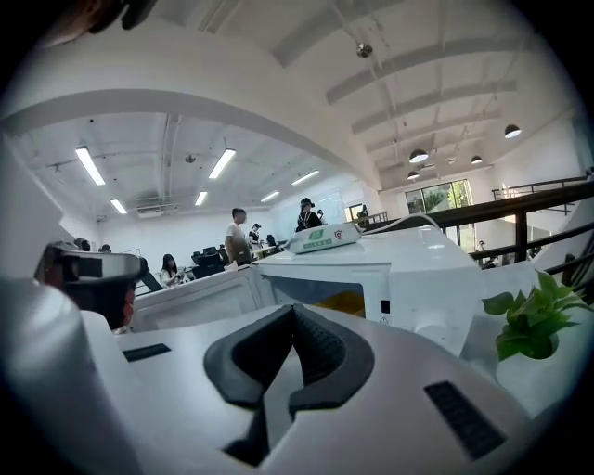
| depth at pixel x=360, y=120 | 310cm. |
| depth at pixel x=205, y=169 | 382cm. |
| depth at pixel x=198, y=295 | 29cm. |
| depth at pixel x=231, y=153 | 241cm. |
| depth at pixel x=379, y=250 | 23cm. |
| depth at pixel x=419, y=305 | 12cm. |
